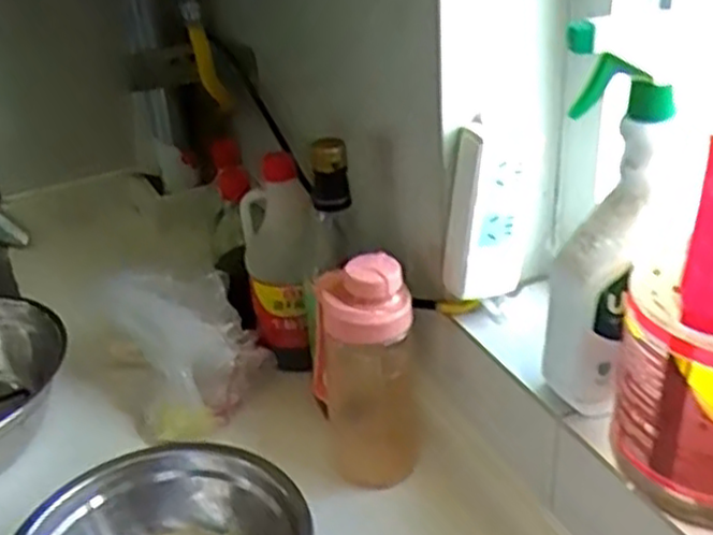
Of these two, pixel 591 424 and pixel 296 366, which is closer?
pixel 591 424

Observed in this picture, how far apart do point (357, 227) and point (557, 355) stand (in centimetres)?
21.8

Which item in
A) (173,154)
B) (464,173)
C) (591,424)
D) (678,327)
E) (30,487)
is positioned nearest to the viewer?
(678,327)

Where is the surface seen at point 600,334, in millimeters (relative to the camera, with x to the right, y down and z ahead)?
(148, 41, 486)

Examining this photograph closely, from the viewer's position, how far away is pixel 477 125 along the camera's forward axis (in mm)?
563

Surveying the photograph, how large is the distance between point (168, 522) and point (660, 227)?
1.398 feet

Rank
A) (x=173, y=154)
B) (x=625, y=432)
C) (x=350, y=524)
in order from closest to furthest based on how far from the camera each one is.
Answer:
(x=625, y=432) → (x=350, y=524) → (x=173, y=154)

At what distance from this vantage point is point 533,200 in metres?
0.598

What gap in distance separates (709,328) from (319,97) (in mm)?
670

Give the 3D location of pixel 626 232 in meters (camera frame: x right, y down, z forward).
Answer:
(0.156, -0.020, 0.463)

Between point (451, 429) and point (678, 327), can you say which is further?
point (451, 429)

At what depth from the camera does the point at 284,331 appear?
0.775 m

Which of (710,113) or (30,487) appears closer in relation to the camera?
(710,113)

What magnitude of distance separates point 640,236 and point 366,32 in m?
0.641

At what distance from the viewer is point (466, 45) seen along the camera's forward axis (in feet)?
1.776

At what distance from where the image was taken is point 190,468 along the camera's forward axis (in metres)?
0.632

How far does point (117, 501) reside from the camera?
0.630m

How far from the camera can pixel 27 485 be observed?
2.507 ft

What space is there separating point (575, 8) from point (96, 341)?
581mm

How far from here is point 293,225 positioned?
29.86 inches

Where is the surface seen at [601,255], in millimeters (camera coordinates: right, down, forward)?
(144, -7, 469)

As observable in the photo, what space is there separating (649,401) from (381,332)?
0.714ft

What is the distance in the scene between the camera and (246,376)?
2.374ft
